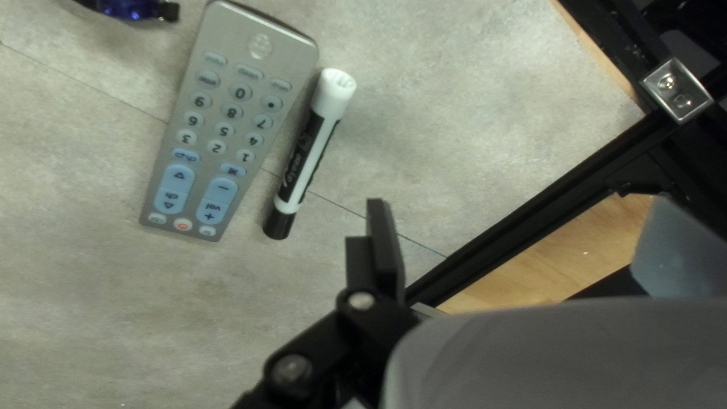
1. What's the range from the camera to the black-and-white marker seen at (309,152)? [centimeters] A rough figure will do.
24cm
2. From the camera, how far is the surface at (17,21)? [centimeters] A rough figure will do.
19cm
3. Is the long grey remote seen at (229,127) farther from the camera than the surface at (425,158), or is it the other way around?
the surface at (425,158)
